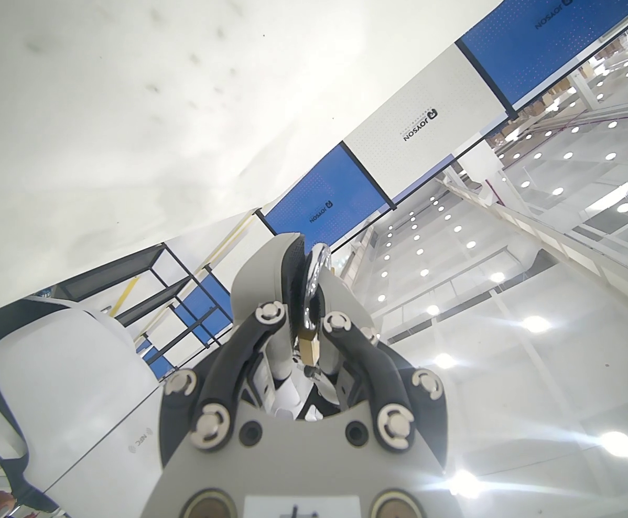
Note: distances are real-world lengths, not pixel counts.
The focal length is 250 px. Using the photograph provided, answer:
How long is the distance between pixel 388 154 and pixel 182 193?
3028 mm

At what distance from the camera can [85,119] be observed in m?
0.110

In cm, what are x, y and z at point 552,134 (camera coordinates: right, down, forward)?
(823.0, -429.6, 815.5)

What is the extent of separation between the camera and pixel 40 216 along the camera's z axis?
0.467 feet

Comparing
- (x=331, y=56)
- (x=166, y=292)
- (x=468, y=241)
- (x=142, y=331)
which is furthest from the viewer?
(x=468, y=241)

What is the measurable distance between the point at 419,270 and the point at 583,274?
487.7 cm

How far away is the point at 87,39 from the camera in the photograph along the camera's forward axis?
81 mm

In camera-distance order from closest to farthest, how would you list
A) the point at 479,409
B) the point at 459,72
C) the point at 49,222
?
the point at 49,222
the point at 459,72
the point at 479,409

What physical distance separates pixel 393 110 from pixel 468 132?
0.805 m

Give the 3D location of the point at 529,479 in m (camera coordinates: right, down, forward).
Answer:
(4.528, 4.641, 4.729)

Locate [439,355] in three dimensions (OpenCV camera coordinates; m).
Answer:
(3.966, 3.052, 7.862)

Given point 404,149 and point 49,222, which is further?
point 404,149

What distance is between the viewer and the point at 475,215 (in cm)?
960.4

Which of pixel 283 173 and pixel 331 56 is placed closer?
pixel 331 56

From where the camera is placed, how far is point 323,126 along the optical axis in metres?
0.368

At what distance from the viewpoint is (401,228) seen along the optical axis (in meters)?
12.027

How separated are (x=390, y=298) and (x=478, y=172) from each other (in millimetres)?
5438

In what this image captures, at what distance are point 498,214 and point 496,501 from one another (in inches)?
319.10

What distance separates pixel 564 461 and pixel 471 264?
5.726 metres

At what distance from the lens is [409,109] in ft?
8.676

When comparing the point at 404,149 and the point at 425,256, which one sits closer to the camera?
the point at 404,149

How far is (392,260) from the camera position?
11194 millimetres

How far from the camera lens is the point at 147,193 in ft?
0.681
